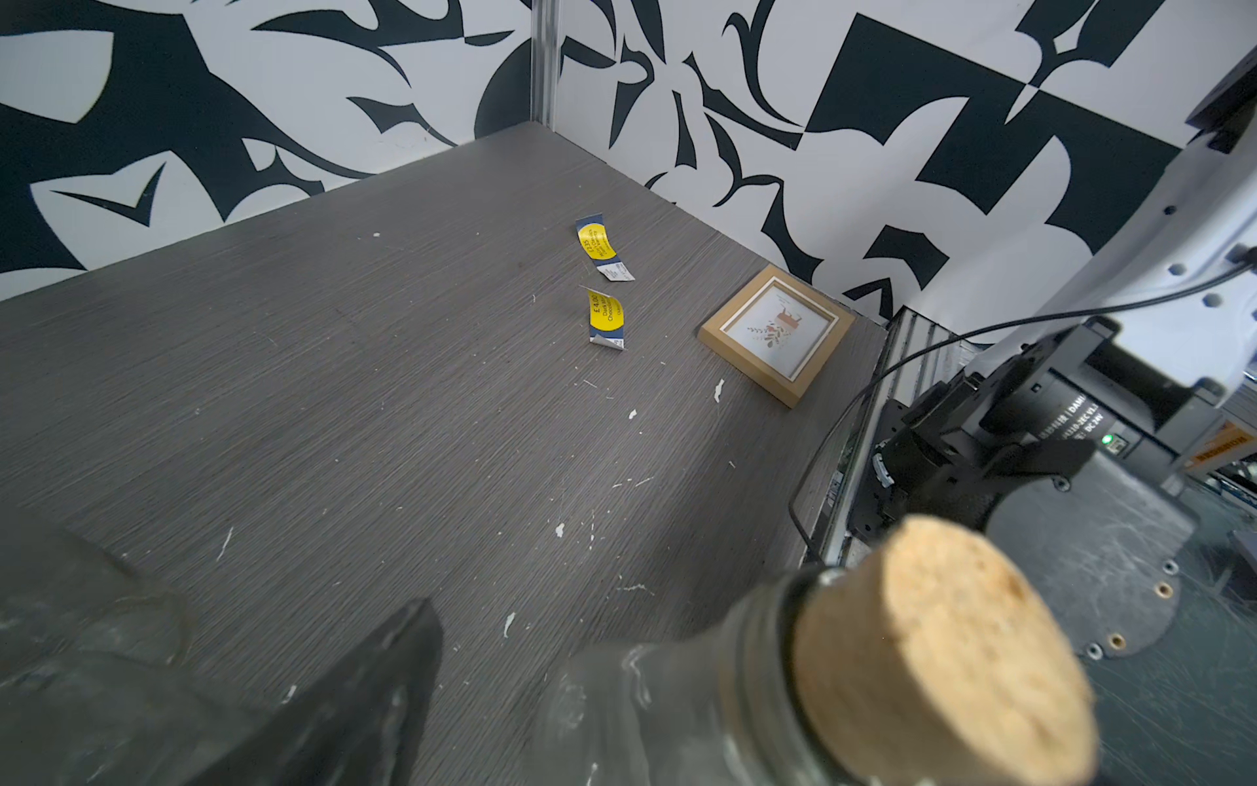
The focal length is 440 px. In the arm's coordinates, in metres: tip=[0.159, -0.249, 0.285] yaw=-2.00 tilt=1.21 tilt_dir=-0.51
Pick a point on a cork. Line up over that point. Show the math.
Cork: at (940, 680)
Spot straight below the gripper: (560, 743)
Error right in the picture ≈ 0.044 m
Error up in the picture ≈ -0.013 m (measured in the arm's xy plane; from this camera angle, the point appears above the landing spot)
Picture right, in the arm's axes = (cos(yaw), sin(yaw)) = (cos(-2.00), sin(-2.00)) = (-0.416, -0.909)
Picture up, in the arm's axes = (-sin(yaw), cos(yaw)) = (0.909, -0.416)
Move = error right · picture right + error up · picture up = 0.044 · (-0.416, -0.909) + (-0.013) · (0.909, -0.416) = (-0.030, -0.035) m
New position = tip + move = (0.159, -0.249) + (-0.030, -0.035) = (0.129, -0.284) m
Length of the move = √((-0.030)² + (-0.035)²) = 0.046 m
Lined up before the move (within 0.02 m)? 0.046 ≥ 0.02, so no
